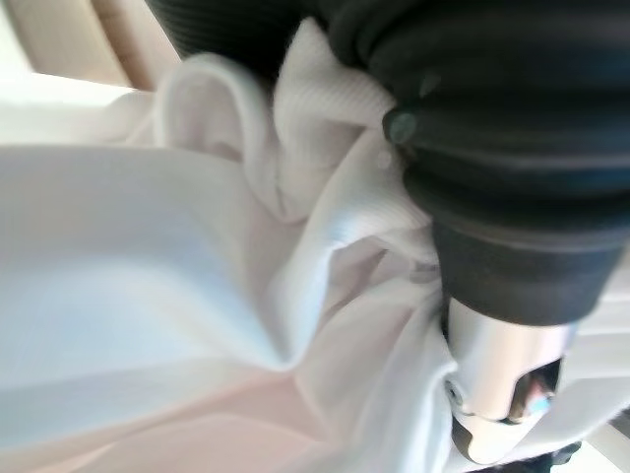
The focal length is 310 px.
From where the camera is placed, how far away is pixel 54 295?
77mm

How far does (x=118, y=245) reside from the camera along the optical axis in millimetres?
81

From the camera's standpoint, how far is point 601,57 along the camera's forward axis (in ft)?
0.129

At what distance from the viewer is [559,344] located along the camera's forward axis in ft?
0.230

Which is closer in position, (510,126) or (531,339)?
(510,126)

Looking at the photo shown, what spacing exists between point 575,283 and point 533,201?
0.021 meters

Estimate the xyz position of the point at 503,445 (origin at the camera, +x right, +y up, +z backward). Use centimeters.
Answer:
(5.6, -6.0, -9.5)

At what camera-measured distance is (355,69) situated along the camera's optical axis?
0.221ft

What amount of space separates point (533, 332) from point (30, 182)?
0.131 meters

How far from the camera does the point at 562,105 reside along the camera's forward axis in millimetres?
43

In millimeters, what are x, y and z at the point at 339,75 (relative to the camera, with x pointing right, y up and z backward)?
(4, 39, -68)

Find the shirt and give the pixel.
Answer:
[198, 297]

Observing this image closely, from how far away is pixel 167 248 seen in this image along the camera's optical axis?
0.272 feet

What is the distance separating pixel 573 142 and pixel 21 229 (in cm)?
11.8

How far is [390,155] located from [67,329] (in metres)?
0.093

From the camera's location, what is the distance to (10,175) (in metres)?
0.081

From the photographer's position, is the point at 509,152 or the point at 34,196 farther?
the point at 34,196
